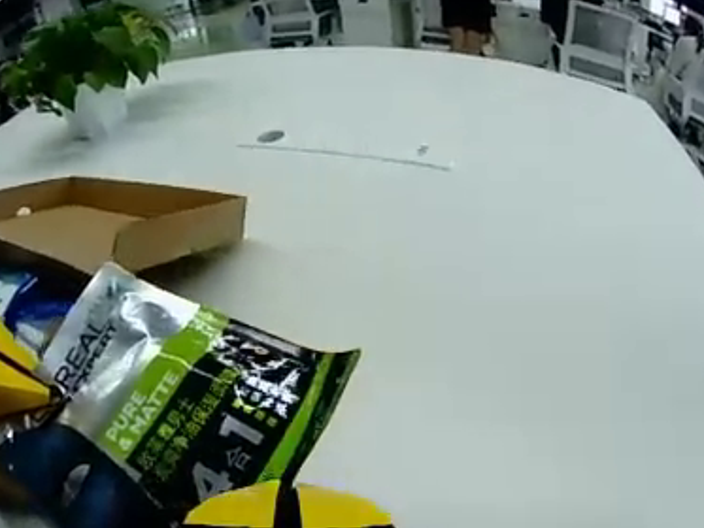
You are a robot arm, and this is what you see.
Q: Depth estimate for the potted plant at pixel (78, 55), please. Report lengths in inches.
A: 21.1in
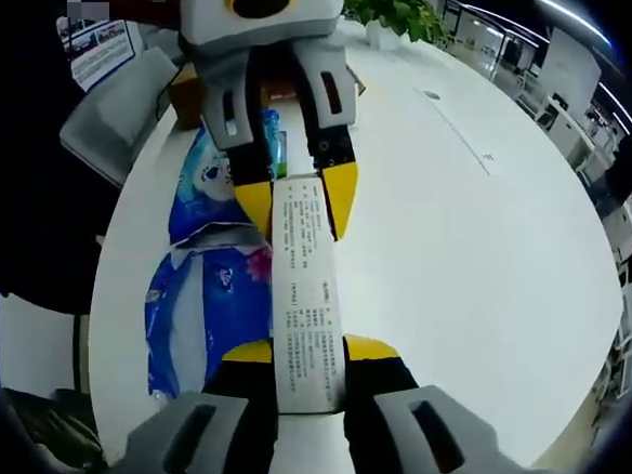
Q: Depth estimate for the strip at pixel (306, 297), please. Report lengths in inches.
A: 3.7in
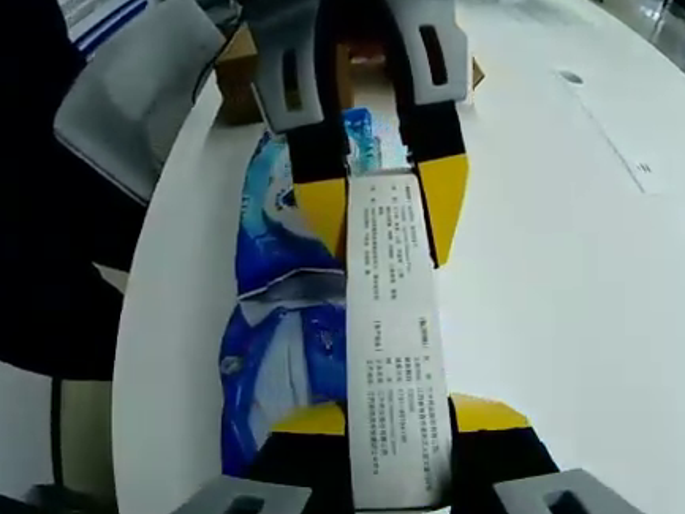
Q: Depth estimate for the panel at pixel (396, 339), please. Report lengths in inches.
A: 3.7in
